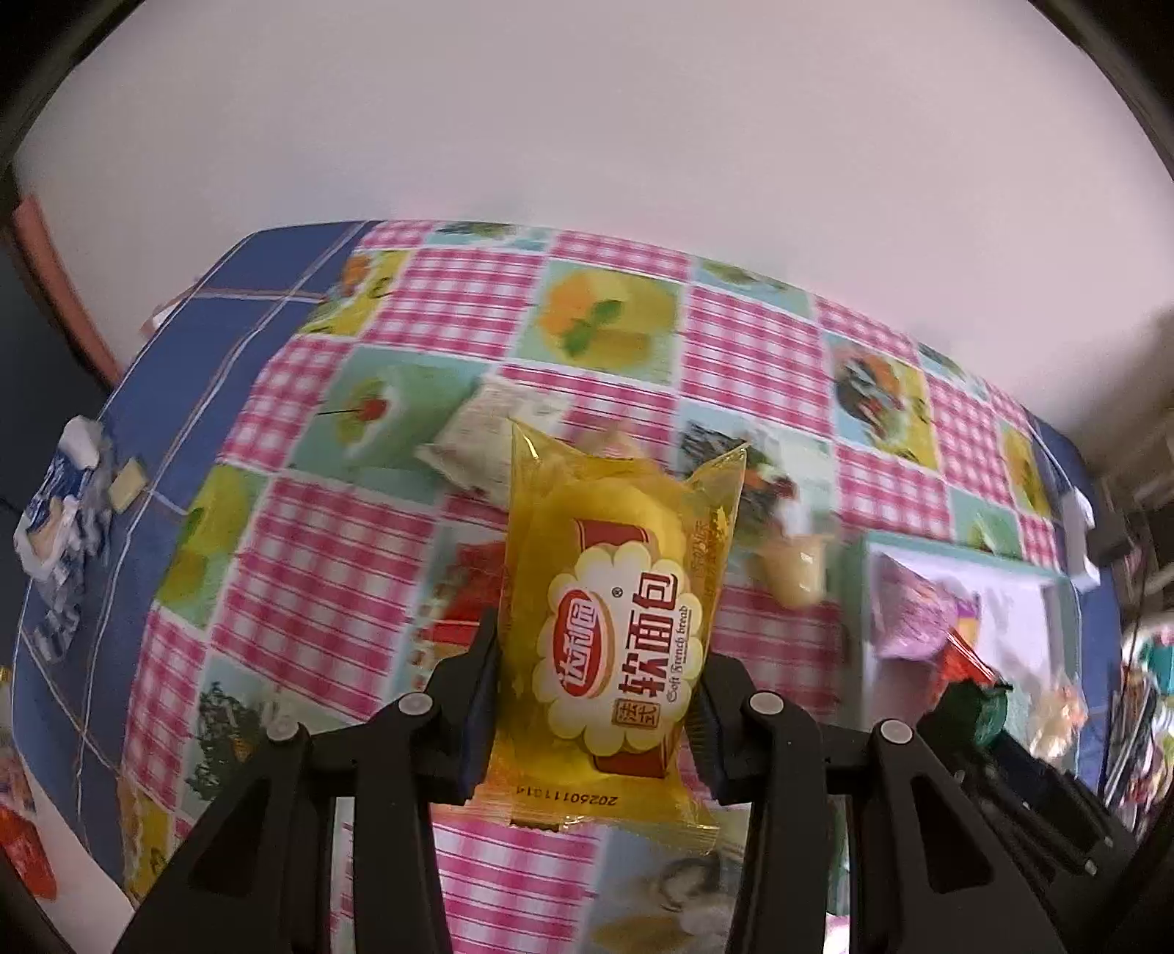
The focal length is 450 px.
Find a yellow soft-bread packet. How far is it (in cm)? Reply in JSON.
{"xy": [617, 551], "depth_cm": 8.5}
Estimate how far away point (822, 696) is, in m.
0.214
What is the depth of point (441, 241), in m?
0.348
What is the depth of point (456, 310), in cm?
31.9
